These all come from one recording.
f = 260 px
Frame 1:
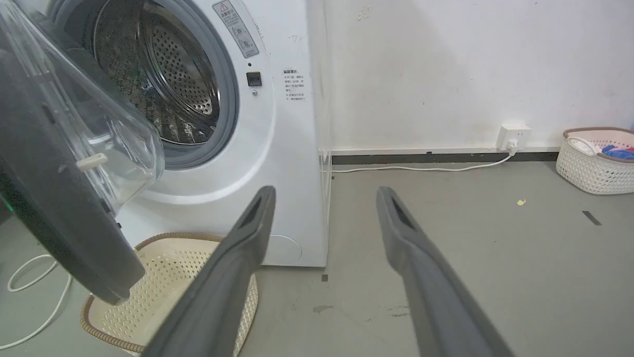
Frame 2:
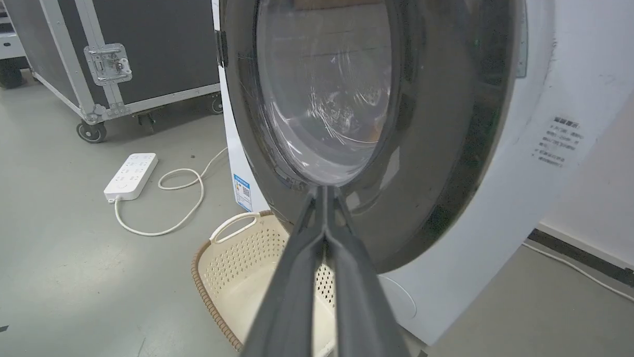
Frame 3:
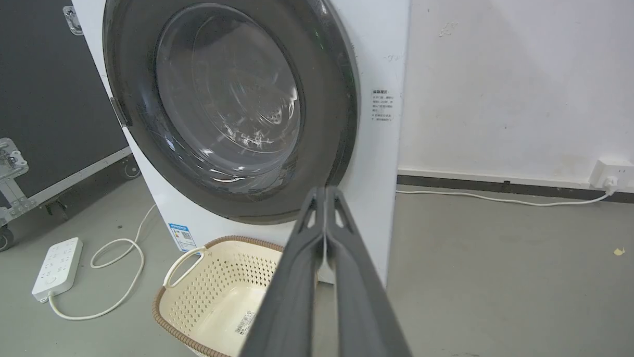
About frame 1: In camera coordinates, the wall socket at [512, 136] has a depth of 93.3 cm.
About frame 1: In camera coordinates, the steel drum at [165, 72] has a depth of 43.5 cm.
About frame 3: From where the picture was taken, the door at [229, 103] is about 49.8 cm away.
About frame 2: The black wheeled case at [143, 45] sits 92.7 cm from the camera.
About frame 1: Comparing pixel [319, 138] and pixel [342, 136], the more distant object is pixel [342, 136].
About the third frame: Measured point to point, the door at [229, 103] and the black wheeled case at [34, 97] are 91.0 cm apart.
